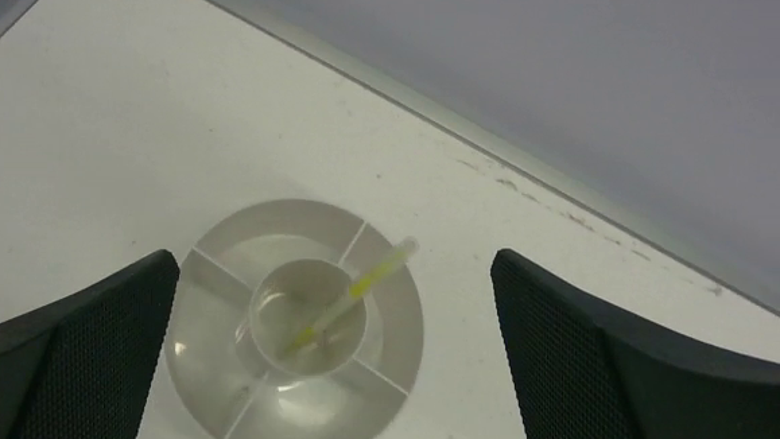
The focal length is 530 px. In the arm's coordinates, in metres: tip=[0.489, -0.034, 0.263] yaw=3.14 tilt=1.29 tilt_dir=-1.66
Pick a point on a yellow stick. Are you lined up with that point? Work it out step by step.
Yellow stick: pixel (356, 296)
Where the gripper would land if it went straight down: (265, 358)
Gap right in the image ~ 0.044 m
Gap up in the image ~ 0.031 m
Image right, in the arm's axes = (cos(yaw), sin(yaw)) = (cos(3.14), sin(3.14)) = (-1.000, 0.002)
Image up, in the arm's axes = (-sin(yaw), cos(yaw)) = (-0.002, -1.000)
Move = gap right * image right + gap up * image up = 0.044 * (-1.000, 0.002) + 0.031 * (-0.002, -1.000) = (-0.044, -0.031) m
Goal = tip + move = (0.489, -0.034) + (-0.044, -0.031) = (0.445, -0.065) m
Distance to move = sqrt((-0.044)**2 + (-0.031)**2) = 0.054 m
Lined up (within 0.02 m)? 0.054 >= 0.02, so no
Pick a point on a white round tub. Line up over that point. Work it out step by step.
White round tub: pixel (221, 265)
Where the gripper would land if it went straight down: (265, 358)
Gap right in the image ~ -0.026 m
Gap up in the image ~ 0.050 m
Image right, in the arm's axes = (cos(yaw), sin(yaw)) = (cos(3.14), sin(3.14)) = (-1.000, 0.002)
Image up, in the arm's axes = (-sin(yaw), cos(yaw)) = (-0.002, -1.000)
Move = gap right * image right + gap up * image up = -0.026 * (-1.000, 0.002) + 0.050 * (-0.002, -1.000) = (0.026, -0.050) m
Goal = tip + move = (0.489, -0.034) + (0.026, -0.050) = (0.515, -0.084) m
Distance to move = sqrt(0.026**2 + (-0.050)**2) = 0.056 m
Lined up to begin with (within 0.02 m)? 0.056 >= 0.02, so no
